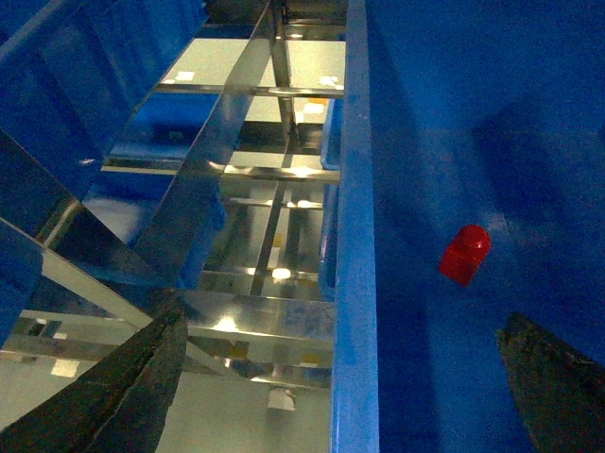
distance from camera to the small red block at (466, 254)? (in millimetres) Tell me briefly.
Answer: Its depth is about 332mm.
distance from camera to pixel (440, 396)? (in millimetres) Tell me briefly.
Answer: Its depth is about 300mm.
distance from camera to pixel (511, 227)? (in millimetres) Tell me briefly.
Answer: Its depth is about 407mm.
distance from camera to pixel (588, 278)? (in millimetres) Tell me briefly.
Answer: Its depth is about 366mm.
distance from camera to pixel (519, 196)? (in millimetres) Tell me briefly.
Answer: Its depth is about 434mm.
